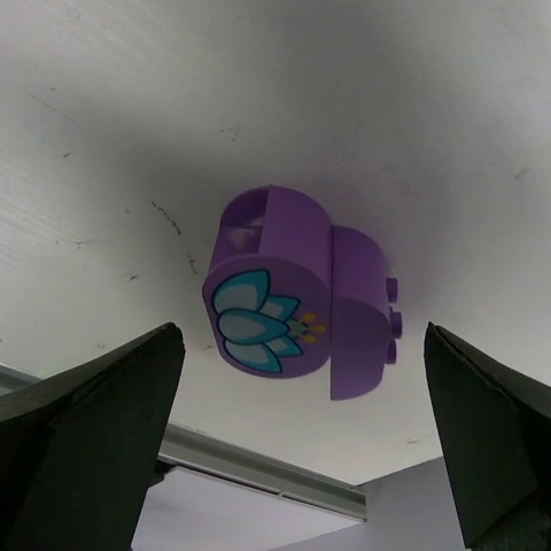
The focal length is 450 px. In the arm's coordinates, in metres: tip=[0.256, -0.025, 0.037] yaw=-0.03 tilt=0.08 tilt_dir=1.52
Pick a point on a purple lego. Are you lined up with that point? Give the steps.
Purple lego: at (300, 292)
Where the gripper would land: (302, 332)
Gap right in the picture: about 0.000 m
Gap up in the picture: about 0.026 m
Picture right, in the arm's axes = (cos(yaw), sin(yaw)) = (cos(-0.03), sin(-0.03)) = (1.000, -0.030)
Picture up, in the arm's axes = (-sin(yaw), cos(yaw)) = (0.030, 1.000)
Move = gap right * picture right + gap up * picture up = 0.000 * (1.000, -0.030) + 0.026 * (0.030, 1.000) = (0.001, 0.026) m
New position = tip + move = (0.256, -0.025) + (0.001, 0.026) = (0.257, 0.001) m
Length of the move = sqrt(0.001^2 + 0.026^2) = 0.026 m
Lined up (within 0.02 m)? 0.026 >= 0.02, so no
